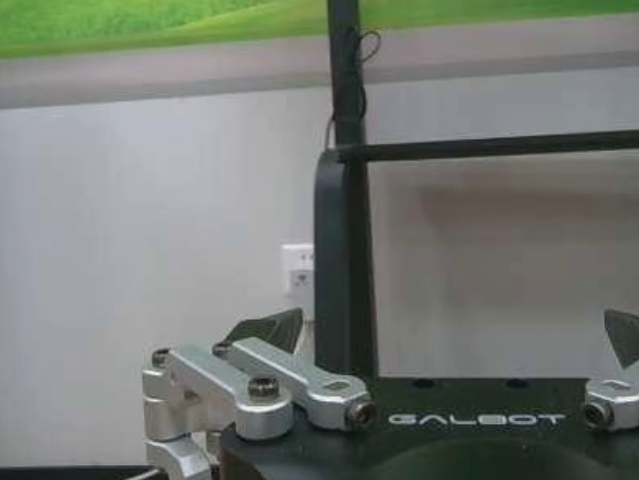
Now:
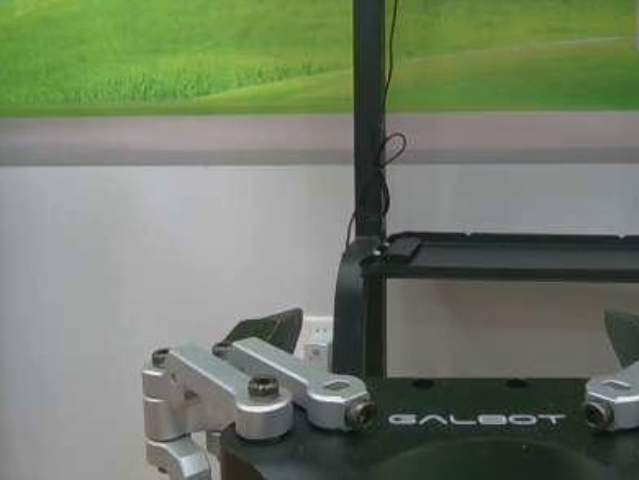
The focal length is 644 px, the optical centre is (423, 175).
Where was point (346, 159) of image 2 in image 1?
[322, 81]
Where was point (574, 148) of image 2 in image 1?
[553, 56]
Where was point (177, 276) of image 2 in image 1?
[158, 212]
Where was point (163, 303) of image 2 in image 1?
[144, 242]
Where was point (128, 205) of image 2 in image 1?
[105, 143]
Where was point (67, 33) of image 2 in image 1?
out of view
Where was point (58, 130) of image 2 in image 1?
[31, 70]
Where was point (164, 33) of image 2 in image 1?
out of view
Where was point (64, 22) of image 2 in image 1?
out of view
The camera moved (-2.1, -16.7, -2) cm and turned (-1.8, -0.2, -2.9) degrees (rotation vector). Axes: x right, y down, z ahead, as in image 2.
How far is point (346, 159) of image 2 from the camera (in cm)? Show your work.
In image 1: (322, 81)
Lens distortion: small
Corrected for the turn = (322, 81) rotated by (1.8, 0.2, 2.9) degrees = (329, 55)
Parallax in y = 55 - 159 = -104 px
Pixels from centre = 55 - 175 = -120 px
Depth = (focal length * move down - pixels from centre * move ahead) / parallax = (644 * (-16.7) - (-120) * (-2)) / (-104) = (-10754.8 - 240) / (-104) = -10994.8 / (-104) = 105.7 cm
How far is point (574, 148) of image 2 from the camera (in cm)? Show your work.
In image 1: (553, 56)
Lens distortion: small
Corrected for the turn = (553, 56) rotated by (1.8, 0.2, 2.9) degrees = (563, 42)
Parallax in y = 42 - 148 = -106 px
Pixels from centre = 42 - 175 = -133 px
Depth = (focal length * move down - pixels from centre * move ahead) / parallax = (644 * (-16.7) - (-133) * (-2)) / (-106) = (-10754.8 - 266) / (-106) = -11020.8 / (-106) = 104.0 cm
